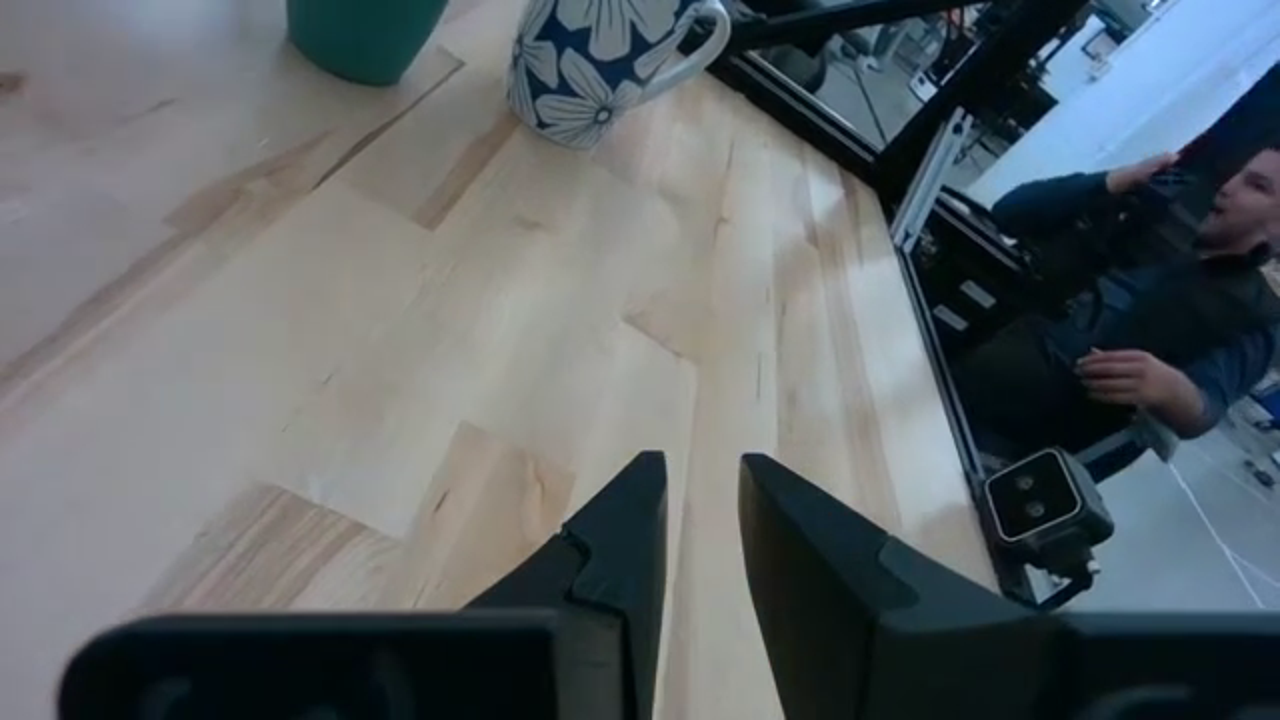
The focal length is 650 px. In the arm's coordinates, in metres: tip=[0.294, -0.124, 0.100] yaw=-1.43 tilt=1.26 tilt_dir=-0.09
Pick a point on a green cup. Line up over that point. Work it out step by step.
Green cup: pixel (363, 37)
Spot straight below the gripper: (452, 685)
Error right in the picture ≈ -0.113 m
Error up in the picture ≈ 0.240 m
Picture right, in the arm's axes = (cos(yaw), sin(yaw)) = (cos(-1.43), sin(-1.43)) = (0.140, -0.990)
Picture up, in the arm's axes = (-sin(yaw), cos(yaw)) = (0.990, 0.140)
Move = error right × picture right + error up × picture up = -0.113 × (0.140, -0.990) + 0.240 × (0.990, 0.140) = (0.222, 0.145) m
Target = tip + move = (0.294, -0.124) + (0.222, 0.145) = (0.516, 0.021) m
Distance to move = √(0.222² + 0.145²) = 0.265 m
Lined up before the move (within 0.02 m)? 0.265 ≥ 0.02, so no
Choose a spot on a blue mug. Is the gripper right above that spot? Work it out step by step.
Blue mug: pixel (593, 49)
Spot straight below the gripper: (452, 685)
Error right in the picture ≈ -0.024 m, after correcting for the viewing angle (in raw pixels, the point is right of the landing spot)
Error up in the picture ≈ 0.282 m
Picture right, in the arm's axes = (cos(yaw), sin(yaw)) = (cos(-1.43), sin(-1.43)) = (0.140, -0.990)
Picture up, in the arm's axes = (-sin(yaw), cos(yaw)) = (0.990, 0.140)
Move = error right × picture right + error up × picture up = -0.024 × (0.140, -0.990) + 0.282 × (0.990, 0.140) = (0.276, 0.063) m
Target = tip + move = (0.294, -0.124) + (0.276, 0.063) = (0.570, -0.061) m
Distance to move = √(0.276² + 0.063²) = 0.283 m
Lined up (within 0.02 m)? 0.283 ≥ 0.02, so no
